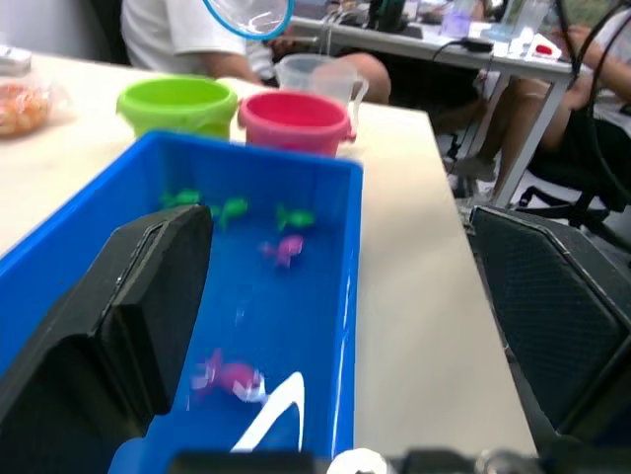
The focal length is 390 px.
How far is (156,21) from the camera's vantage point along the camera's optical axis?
867 mm

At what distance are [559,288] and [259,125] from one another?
34.0 centimetres

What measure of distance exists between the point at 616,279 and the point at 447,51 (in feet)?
3.842

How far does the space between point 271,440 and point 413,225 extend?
0.285 m

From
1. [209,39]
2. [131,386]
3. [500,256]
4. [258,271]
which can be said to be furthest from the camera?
[209,39]

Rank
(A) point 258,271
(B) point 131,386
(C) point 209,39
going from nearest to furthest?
1. (B) point 131,386
2. (A) point 258,271
3. (C) point 209,39

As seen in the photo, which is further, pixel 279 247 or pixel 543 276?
pixel 279 247

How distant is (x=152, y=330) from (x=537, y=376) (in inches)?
2.76

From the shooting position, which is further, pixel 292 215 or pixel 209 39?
pixel 209 39

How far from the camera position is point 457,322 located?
1.042 ft

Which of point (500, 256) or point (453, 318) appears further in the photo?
point (453, 318)

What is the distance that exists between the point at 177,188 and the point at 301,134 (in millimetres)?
130

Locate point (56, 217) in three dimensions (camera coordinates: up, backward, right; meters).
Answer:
(0.012, -0.241, -0.162)

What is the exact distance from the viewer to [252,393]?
0.220m

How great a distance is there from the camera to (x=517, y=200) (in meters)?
1.608

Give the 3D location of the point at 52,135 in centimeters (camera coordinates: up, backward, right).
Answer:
(12.9, -49.1, -33.5)

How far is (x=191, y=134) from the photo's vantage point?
353 mm

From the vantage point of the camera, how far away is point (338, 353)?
19.7 centimetres

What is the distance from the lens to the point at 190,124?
37.7 centimetres

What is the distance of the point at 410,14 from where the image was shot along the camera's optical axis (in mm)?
1315

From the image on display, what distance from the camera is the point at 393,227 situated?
41.8 centimetres

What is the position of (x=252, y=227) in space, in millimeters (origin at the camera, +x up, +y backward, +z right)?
(8, -360, -57)

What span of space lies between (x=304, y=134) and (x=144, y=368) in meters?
0.327
